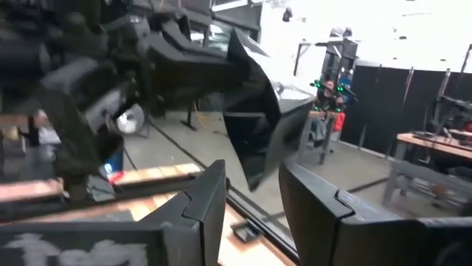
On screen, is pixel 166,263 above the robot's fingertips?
No.
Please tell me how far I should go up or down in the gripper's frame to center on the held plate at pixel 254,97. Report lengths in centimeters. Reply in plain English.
That's 2.0 cm up, gripper frame.
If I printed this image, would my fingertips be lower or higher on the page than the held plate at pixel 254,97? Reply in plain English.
The fingertips are lower in the image.
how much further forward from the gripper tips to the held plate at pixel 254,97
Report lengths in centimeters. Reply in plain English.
Roughly 6.4 cm ahead of the tips.
